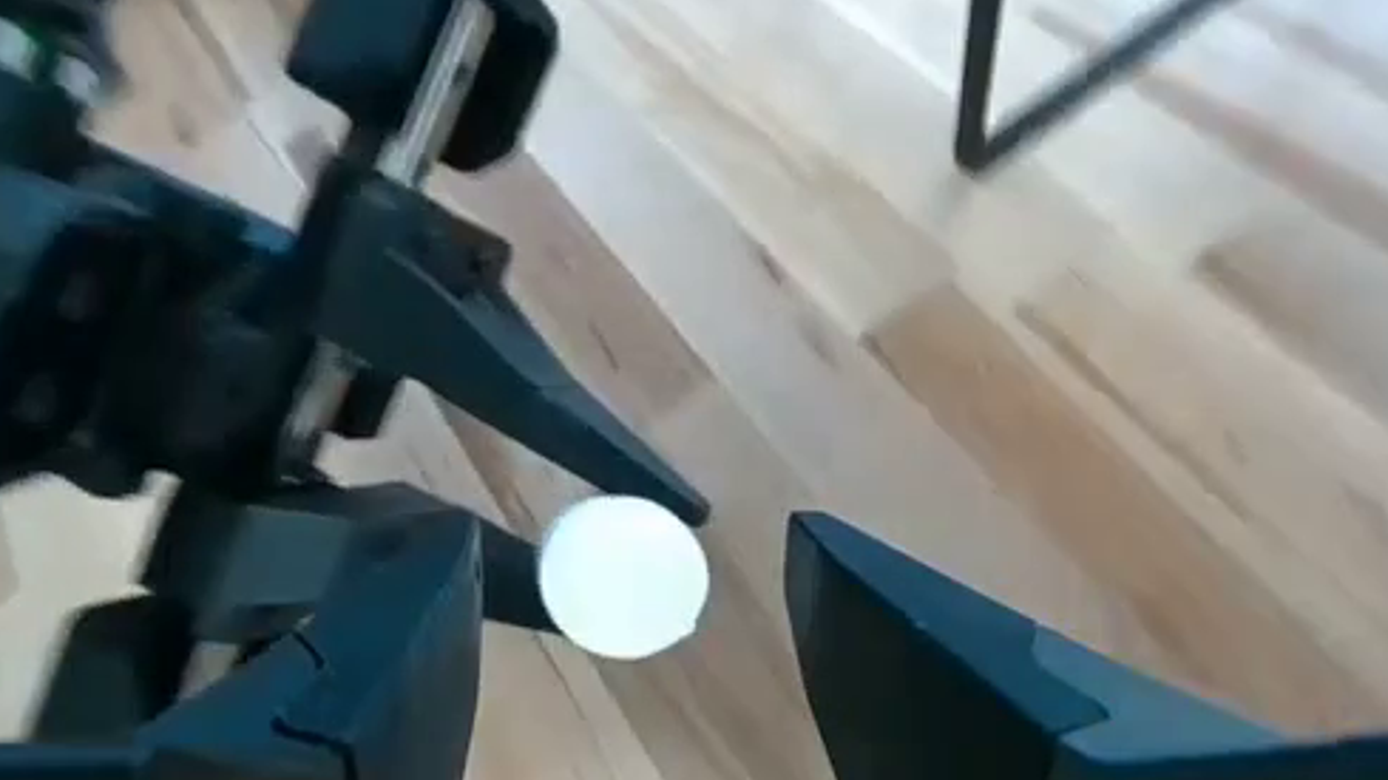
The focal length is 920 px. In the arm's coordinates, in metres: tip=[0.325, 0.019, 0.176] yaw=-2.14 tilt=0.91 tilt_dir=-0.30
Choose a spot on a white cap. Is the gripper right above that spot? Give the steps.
White cap: at (620, 565)
Spot straight below the gripper: (802, 753)
Gap right in the image: about -0.012 m
Gap up in the image: about 0.009 m
Image right, in the arm's axes = (cos(yaw), sin(yaw)) = (cos(-2.14), sin(-2.14)) = (-0.539, -0.842)
Image up, in the arm's axes = (-sin(yaw), cos(yaw)) = (0.842, -0.539)
Move = gap right * image right + gap up * image up = -0.012 * (-0.539, -0.842) + 0.009 * (0.842, -0.539) = (0.014, 0.005) m
New position = tip + move = (0.325, 0.019) + (0.014, 0.005) = (0.339, 0.024) m
Length of the move = sqrt(0.014^2 + 0.005^2) = 0.015 m
Lined up (within 0.02 m)? 0.015 < 0.02, so yes
